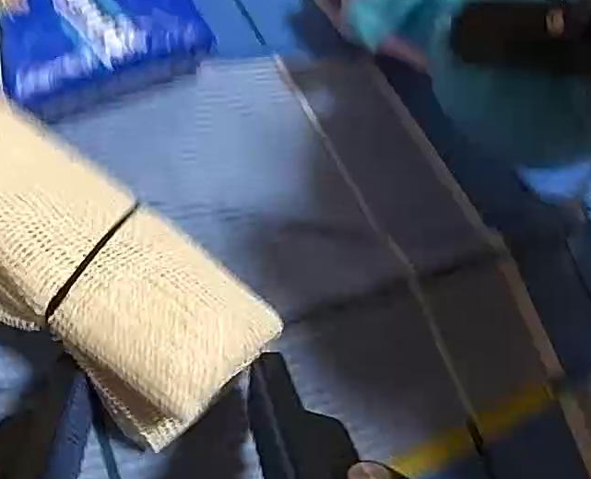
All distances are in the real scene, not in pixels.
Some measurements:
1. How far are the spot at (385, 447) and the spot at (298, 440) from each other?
6.1 centimeters
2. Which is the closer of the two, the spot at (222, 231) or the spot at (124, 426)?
The spot at (124, 426)
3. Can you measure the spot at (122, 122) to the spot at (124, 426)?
9.7 centimeters
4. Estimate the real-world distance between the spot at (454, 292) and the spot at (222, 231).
7.5 centimeters
